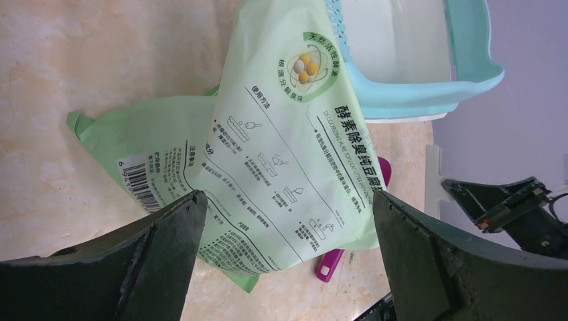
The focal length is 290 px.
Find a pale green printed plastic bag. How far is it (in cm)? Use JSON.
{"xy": [265, 145], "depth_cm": 21.6}
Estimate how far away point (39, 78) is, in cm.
24.1
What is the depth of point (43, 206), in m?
0.24
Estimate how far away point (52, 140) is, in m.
0.24
